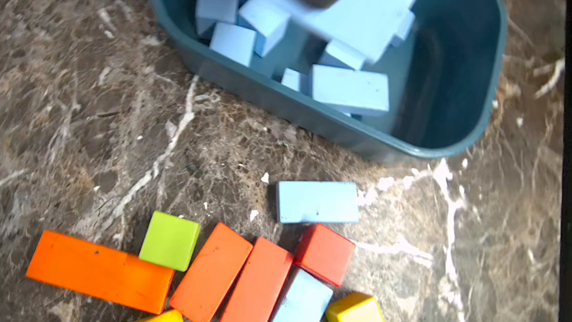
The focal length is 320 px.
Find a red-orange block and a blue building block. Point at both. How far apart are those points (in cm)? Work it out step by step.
Red-orange block: pixel (96, 270), depth ~ 21.0 cm
Blue building block: pixel (297, 315), depth ~ 21.8 cm
Offset across the image ~ 13.5 cm
Depth offset = 21.8 - 21.0 = 0.8 cm
Straight-line distance = sqrt(offset across the image**2 + depth offset**2) = sqrt(13.5**2 + 0.8**2) = 13.5 cm
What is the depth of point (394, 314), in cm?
24.2
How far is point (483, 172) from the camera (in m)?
0.281
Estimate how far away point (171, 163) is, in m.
0.248
